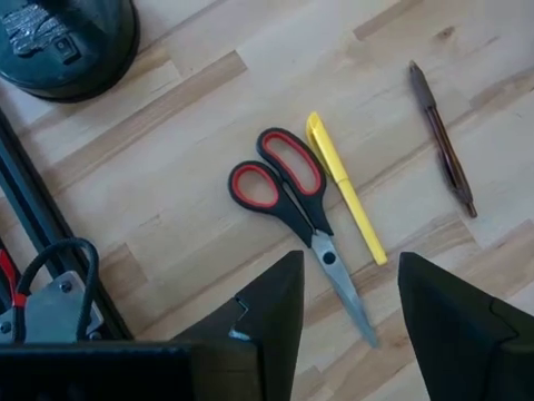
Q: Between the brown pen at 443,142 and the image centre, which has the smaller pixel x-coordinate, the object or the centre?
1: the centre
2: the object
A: 1
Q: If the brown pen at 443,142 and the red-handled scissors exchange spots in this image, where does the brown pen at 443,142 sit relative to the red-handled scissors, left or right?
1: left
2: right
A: 1
